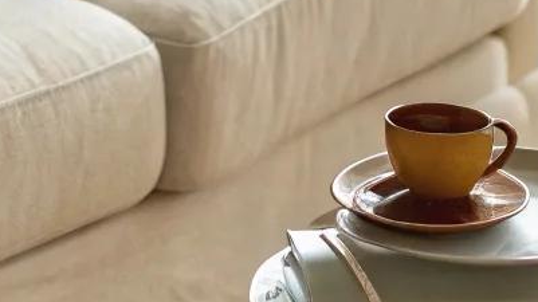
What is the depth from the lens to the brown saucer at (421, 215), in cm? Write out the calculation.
Edge pixels: (332, 183), (527, 205)
Real span across the view ≈ 15.1 cm
Span in pixels = sqrt((527 - 332)^2 + (205 - 183)^2) = 196 px
Focal length ≈ 2370 px
Depth = focal length * real span / span in pixels = 2370 * 15.1 / 196 = 182.6 cm
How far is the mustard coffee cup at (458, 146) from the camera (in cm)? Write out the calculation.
Edge pixels: (384, 142), (517, 142)
Real span across the view ≈ 10.1 cm
Span in pixels = 517 - 384 = 133 px
Depth = focal length * real span / span in pixels = 2370 * 10.1 / 133 = 180.0 cm
